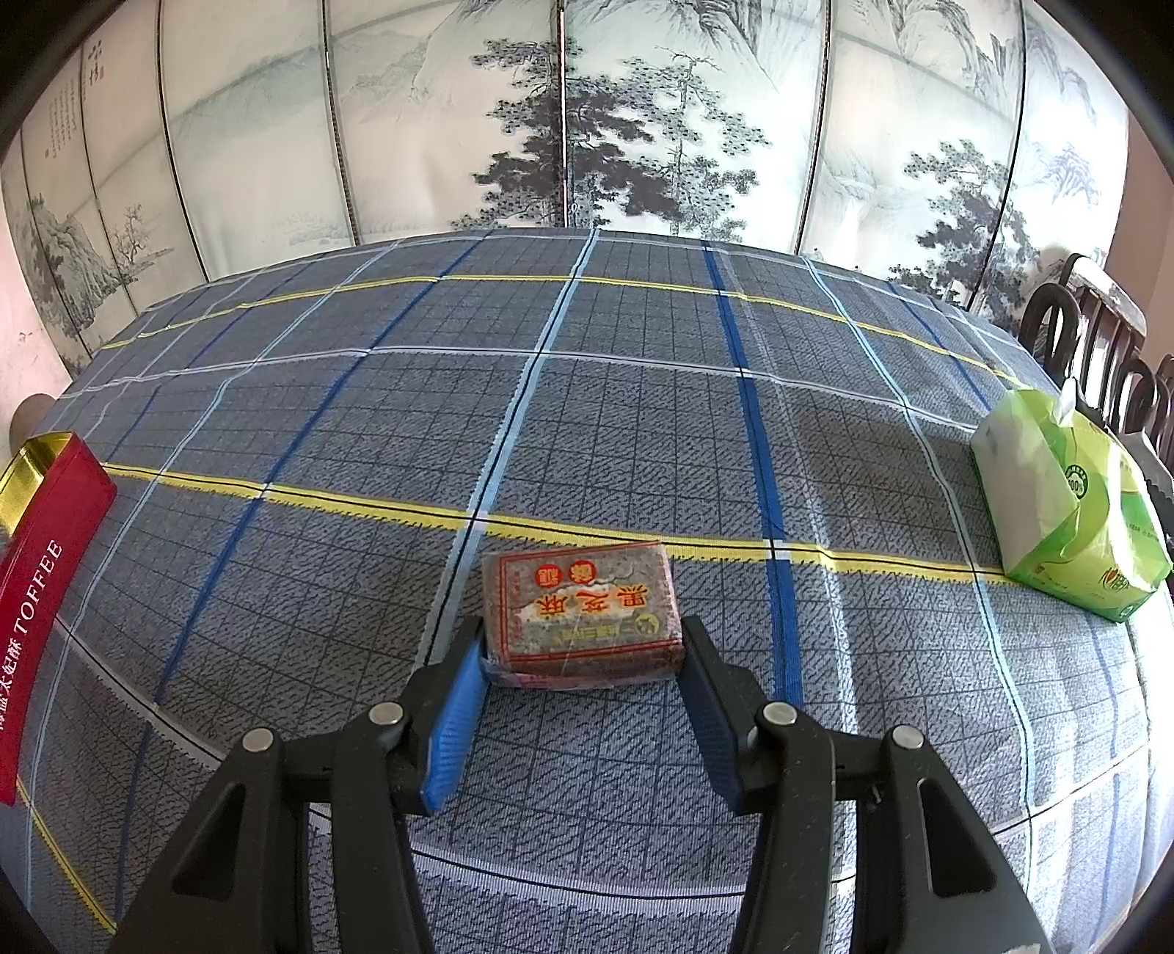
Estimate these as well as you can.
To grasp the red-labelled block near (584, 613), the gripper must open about 5 centimeters.
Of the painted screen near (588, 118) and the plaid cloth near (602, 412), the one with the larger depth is the painted screen.
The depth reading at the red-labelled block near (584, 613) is 11 centimeters.
